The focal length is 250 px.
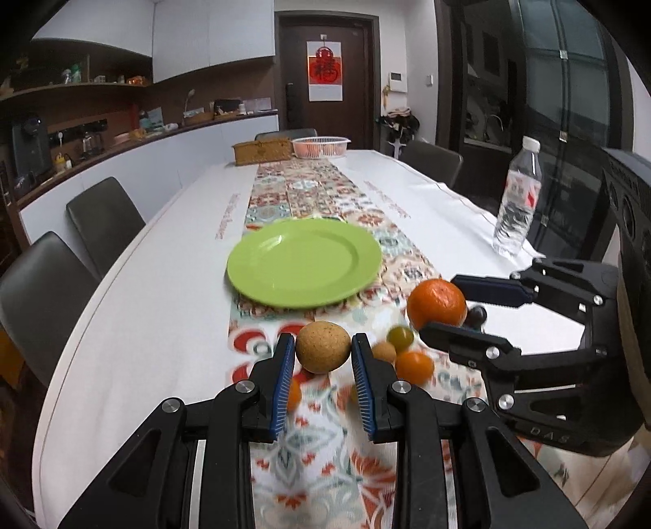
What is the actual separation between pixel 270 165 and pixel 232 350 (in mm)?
899

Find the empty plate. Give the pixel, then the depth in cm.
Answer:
(260,280), 32.1 cm

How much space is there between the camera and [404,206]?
1.784ft

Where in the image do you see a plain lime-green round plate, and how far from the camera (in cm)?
(303, 262), 35.9 cm

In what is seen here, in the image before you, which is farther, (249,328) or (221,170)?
(221,170)

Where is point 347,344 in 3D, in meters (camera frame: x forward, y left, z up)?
(0.137, -0.014, -0.038)

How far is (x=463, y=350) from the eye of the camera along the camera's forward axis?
112mm

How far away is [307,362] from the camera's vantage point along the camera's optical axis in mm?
134

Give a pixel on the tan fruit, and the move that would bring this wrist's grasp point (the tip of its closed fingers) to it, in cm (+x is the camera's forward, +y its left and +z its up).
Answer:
[323,346], offset (0.1, -0.1, -0.3)

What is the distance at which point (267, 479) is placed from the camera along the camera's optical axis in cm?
14.2

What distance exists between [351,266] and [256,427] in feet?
0.948

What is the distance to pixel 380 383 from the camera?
0.290 feet

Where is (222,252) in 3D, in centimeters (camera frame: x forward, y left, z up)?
(40.3, 17.1, 4.2)

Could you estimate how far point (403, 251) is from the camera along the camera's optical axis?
38.6cm

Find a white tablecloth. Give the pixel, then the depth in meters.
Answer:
[154,309], 0.293 meters

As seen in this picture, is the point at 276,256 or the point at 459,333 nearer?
the point at 459,333

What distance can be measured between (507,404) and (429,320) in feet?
0.238

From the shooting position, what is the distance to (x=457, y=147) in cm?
165.5

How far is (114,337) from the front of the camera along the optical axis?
24.7 centimetres

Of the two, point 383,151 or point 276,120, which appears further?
point 383,151

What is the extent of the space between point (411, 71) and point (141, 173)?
7.813ft
